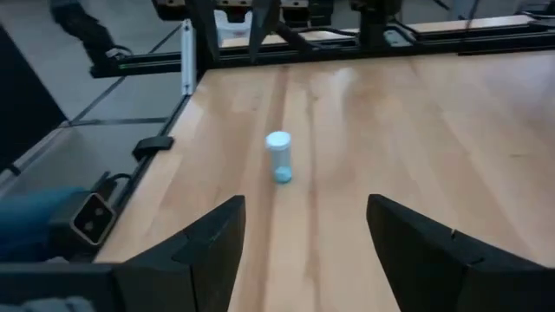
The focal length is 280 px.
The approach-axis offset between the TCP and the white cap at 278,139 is 20.1 centimeters.
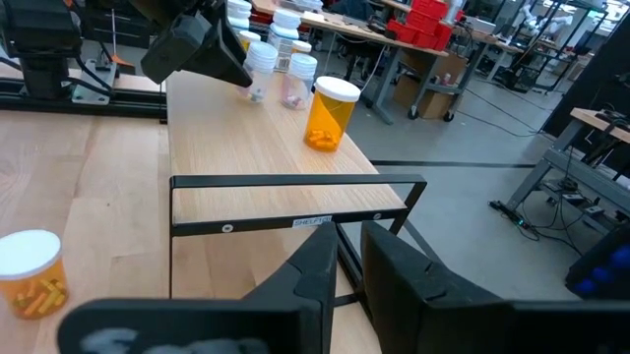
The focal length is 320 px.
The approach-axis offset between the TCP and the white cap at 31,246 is 12.0 centimeters.
